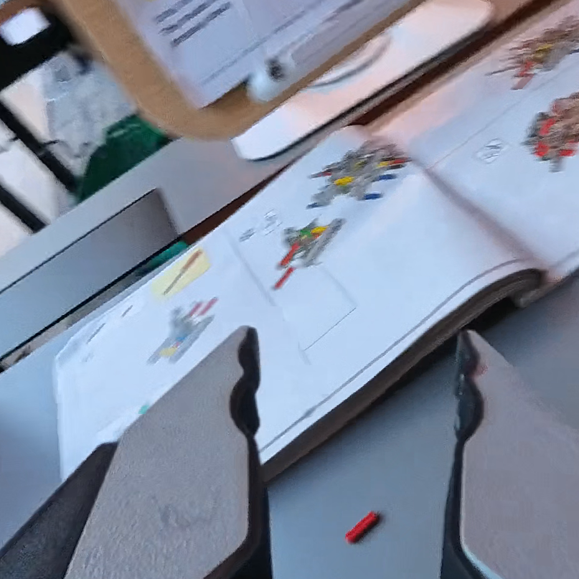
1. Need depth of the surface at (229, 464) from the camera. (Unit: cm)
Roughly 8.5 cm from the viewpoint.
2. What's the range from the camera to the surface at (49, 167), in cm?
Approximately 186.6 cm.
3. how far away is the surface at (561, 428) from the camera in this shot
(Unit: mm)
85 mm or so.
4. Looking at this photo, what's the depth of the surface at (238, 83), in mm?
It's roughly 336 mm from the lens.
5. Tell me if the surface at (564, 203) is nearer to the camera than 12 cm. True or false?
False.
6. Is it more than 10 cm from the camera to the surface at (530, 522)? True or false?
False.
